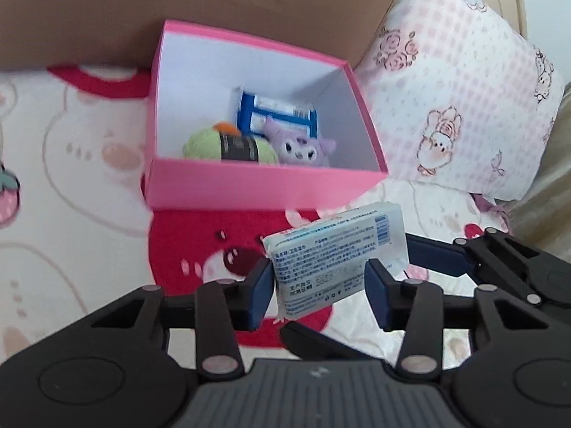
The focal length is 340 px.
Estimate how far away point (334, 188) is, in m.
0.416
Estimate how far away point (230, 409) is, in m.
0.048
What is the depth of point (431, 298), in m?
0.090
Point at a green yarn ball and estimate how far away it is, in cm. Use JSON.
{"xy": [228, 146], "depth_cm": 35.7}
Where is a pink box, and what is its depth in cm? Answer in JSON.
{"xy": [264, 191], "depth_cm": 37.6}
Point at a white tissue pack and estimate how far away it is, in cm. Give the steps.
Location: (337, 257)
Opposite edges: (325, 219), (350, 295)
Size in pixels = √((350 − 325)² + (295 − 219)²) = 80 px
Physical size ≈ 3.9 cm
Depth = focal length × physical size / size in pixels = 340 × 3.9 / 80 = 16.6 cm
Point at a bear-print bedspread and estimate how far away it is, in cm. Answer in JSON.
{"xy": [64, 189], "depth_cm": 29.8}
